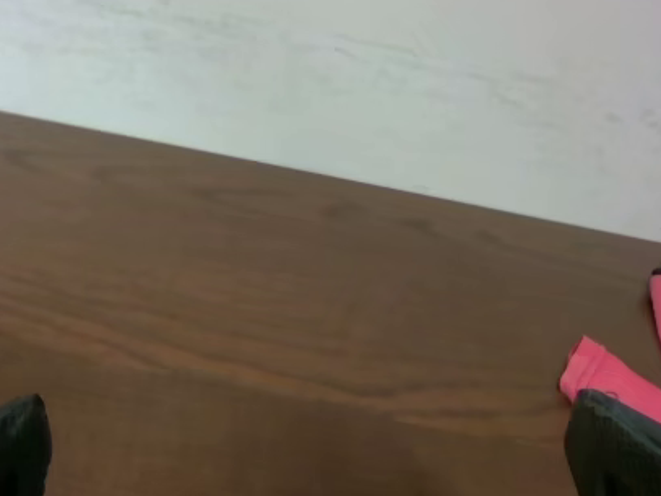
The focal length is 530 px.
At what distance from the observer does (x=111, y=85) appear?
56.6 cm

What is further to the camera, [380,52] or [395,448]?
[380,52]

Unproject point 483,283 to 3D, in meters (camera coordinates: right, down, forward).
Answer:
(0.136, 0.032, 0.480)

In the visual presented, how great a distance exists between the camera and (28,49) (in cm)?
55.0

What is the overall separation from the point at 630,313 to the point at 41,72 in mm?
646

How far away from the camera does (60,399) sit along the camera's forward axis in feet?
0.930

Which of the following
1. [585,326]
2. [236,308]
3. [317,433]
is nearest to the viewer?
[317,433]

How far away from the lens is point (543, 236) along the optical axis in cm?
59.0

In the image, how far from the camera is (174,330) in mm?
348

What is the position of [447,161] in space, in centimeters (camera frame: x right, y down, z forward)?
(13.0, -9.6, 59.5)

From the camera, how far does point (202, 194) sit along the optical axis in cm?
51.6

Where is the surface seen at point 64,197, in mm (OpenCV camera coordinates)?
(-240, -45, 461)

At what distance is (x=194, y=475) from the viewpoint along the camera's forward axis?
26.4 centimetres

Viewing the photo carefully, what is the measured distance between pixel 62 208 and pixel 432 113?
37.9 centimetres

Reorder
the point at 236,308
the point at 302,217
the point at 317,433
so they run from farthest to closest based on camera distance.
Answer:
the point at 302,217, the point at 236,308, the point at 317,433

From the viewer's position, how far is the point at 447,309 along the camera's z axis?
0.434 metres

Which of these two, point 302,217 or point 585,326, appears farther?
point 302,217

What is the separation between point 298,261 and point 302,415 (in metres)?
0.165

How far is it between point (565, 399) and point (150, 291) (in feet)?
0.991

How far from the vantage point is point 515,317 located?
445 millimetres

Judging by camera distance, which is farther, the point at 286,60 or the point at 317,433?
the point at 286,60

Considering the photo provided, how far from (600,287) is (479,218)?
140 mm
